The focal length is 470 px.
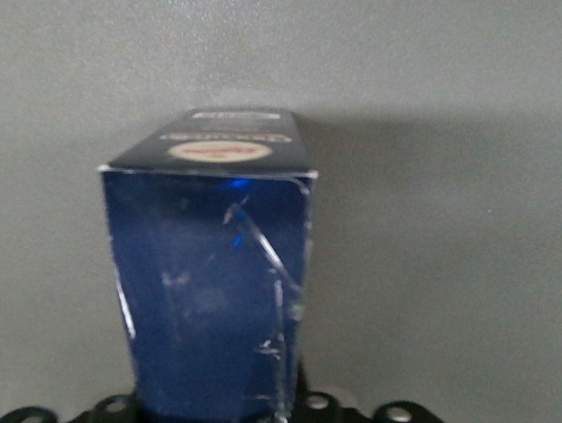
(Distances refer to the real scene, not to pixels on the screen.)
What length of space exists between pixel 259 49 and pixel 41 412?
0.418 feet

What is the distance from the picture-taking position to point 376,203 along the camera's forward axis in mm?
180

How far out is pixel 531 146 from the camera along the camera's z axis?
17.4 centimetres

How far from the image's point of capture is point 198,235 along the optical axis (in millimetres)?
90

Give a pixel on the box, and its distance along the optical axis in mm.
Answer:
(214,287), 95 mm

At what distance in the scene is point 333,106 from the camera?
0.169m

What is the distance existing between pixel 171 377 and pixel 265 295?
0.029 m

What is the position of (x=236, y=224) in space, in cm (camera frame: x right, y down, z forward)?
(-0.9, 0.2, 8.9)

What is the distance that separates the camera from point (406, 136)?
173mm

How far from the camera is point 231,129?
0.419 ft

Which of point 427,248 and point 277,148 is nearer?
point 277,148

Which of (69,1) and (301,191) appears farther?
(69,1)

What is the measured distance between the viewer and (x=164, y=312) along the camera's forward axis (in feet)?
0.317

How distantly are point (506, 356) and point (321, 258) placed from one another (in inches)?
3.57

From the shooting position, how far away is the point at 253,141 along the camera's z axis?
114mm

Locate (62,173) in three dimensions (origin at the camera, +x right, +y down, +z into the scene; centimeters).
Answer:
(-8.4, -1.5, 17.6)

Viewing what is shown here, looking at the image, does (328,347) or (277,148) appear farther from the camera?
(328,347)
